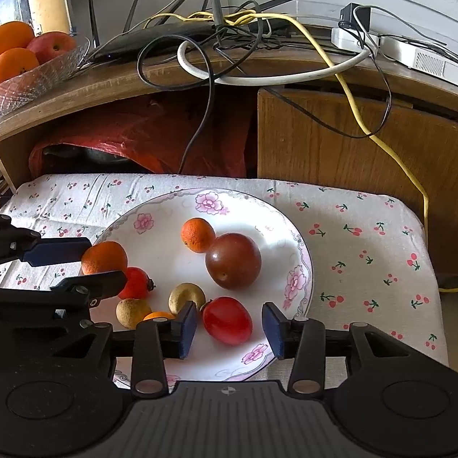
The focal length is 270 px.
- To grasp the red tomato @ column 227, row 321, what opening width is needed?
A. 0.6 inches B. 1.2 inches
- B. 1.2 inches
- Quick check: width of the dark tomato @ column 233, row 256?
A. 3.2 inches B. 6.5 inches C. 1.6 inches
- C. 1.6 inches
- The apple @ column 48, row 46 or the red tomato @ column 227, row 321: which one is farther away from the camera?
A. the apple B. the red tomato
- A. the apple
